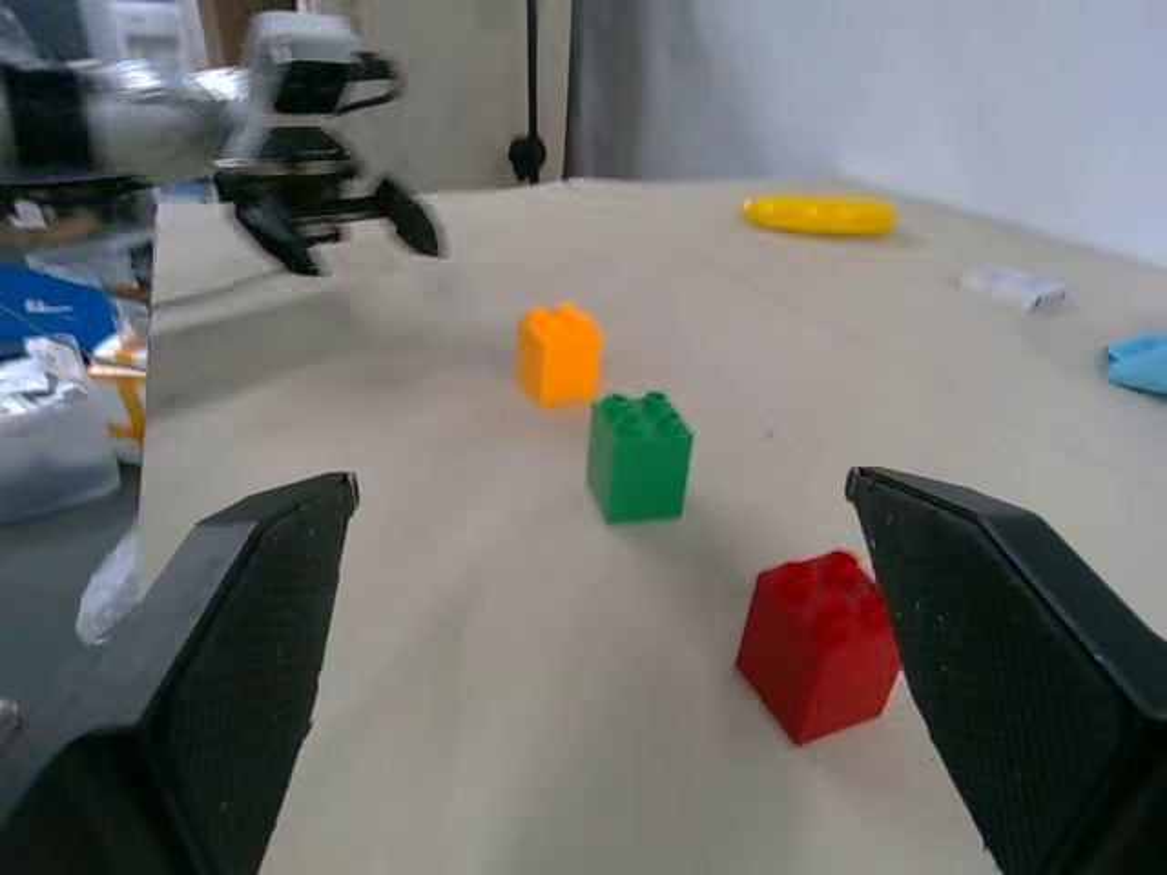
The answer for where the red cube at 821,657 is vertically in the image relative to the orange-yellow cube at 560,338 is down.
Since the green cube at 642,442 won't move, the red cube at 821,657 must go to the left in the image to meet it.
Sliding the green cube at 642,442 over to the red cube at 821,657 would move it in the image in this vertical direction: down.
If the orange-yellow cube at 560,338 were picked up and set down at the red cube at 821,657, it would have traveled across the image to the right.
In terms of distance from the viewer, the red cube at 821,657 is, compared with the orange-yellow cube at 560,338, closer.
